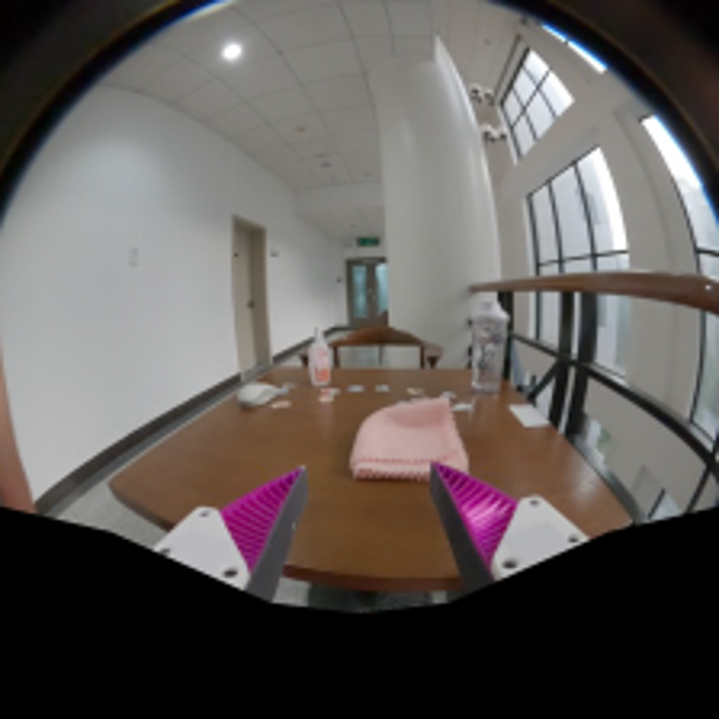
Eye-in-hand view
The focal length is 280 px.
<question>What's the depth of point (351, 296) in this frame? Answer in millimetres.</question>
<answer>Depth: 7104 mm.</answer>
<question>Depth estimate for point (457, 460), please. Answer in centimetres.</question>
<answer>Maybe 32.3 cm.</answer>
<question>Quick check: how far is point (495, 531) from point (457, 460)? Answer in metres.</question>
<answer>Roughly 0.261 m.</answer>
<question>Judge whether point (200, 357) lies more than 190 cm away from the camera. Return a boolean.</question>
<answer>True</answer>
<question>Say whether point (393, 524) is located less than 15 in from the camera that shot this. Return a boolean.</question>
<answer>True</answer>
